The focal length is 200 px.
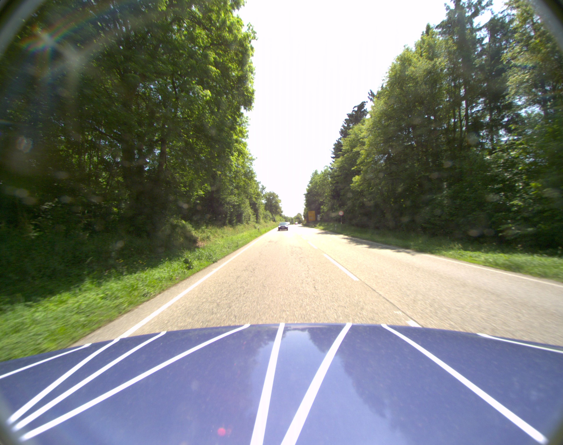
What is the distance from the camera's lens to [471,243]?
11742 mm

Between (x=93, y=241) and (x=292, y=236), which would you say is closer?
(x=93, y=241)

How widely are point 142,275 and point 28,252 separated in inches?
107

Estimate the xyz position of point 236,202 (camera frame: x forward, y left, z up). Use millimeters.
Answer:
(26279, 6119, 2989)

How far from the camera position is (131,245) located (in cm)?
836

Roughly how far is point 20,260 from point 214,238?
40.5ft

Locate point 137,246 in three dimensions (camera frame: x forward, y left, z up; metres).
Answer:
(8.54, 6.28, -0.96)

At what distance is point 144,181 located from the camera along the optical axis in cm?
974

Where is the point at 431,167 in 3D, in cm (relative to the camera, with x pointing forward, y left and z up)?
(1856, -1397, 535)

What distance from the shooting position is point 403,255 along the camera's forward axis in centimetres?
910

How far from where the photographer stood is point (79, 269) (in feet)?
19.5

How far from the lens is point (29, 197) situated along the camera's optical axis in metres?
6.72

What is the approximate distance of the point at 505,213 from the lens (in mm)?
10811

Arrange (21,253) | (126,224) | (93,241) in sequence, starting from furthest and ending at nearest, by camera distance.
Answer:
(126,224) > (93,241) > (21,253)

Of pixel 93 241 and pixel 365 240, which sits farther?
pixel 365 240

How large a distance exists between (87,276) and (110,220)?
4.11 metres

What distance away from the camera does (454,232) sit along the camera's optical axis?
1270cm

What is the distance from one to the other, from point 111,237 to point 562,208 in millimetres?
17404

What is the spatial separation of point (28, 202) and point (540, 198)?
18370mm

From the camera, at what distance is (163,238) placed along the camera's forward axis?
11.1 m

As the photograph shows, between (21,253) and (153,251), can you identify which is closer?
(21,253)

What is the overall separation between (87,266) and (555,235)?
16.2 metres

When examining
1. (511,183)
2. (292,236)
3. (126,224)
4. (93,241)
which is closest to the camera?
(93,241)
